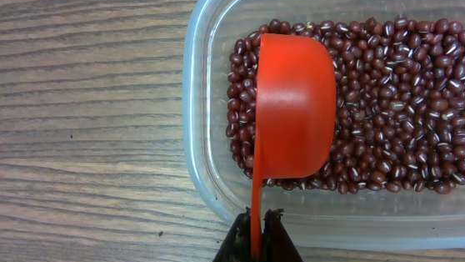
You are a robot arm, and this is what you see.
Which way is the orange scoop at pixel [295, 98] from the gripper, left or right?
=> right
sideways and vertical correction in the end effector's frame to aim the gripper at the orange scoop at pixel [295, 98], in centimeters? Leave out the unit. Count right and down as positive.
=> 1.1, -4.2
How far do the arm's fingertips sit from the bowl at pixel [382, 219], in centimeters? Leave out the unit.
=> 11.5
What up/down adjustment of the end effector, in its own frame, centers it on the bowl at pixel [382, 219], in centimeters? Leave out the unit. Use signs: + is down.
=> 5.6
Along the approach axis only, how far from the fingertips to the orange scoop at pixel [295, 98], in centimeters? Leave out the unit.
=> 1.7
